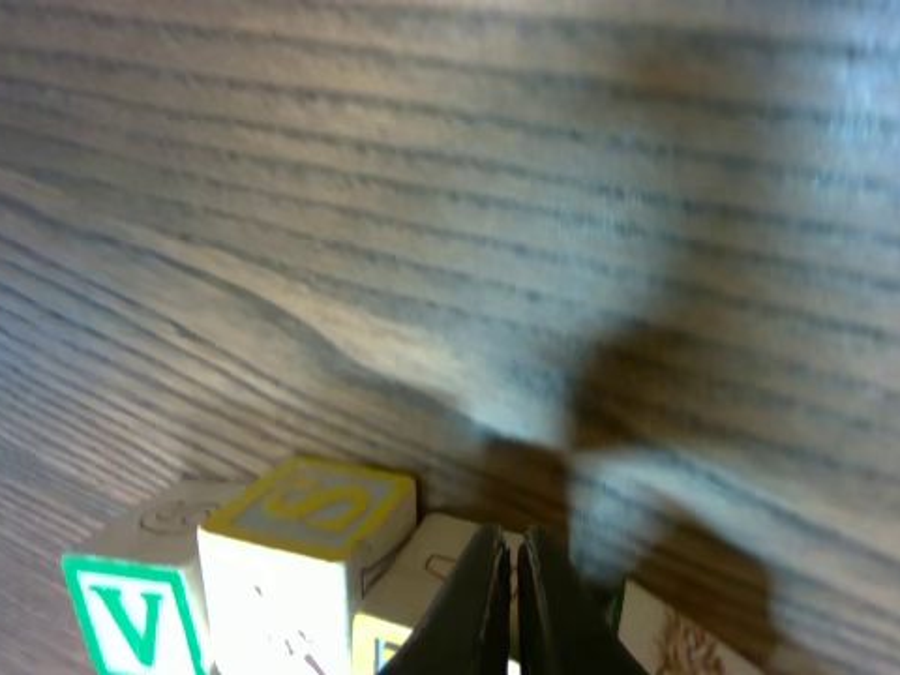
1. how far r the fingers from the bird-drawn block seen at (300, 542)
approx. 1.4 inches
